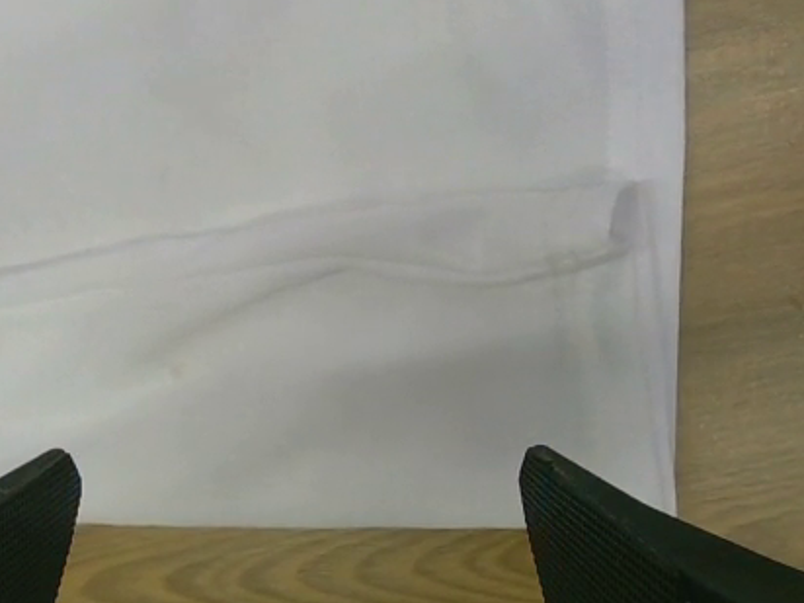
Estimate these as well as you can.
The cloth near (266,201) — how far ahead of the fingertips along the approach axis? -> 10.4 centimetres.
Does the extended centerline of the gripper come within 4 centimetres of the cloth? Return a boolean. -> True
